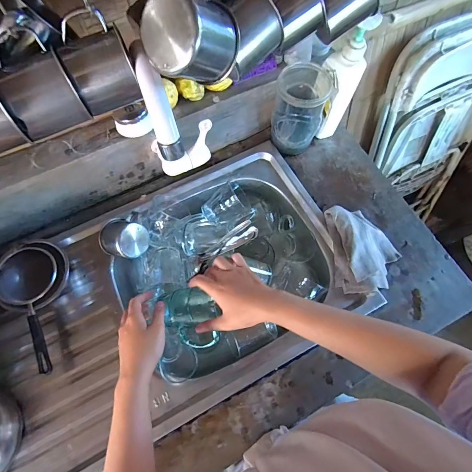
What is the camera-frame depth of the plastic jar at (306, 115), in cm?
61.1
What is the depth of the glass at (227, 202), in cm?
62.6
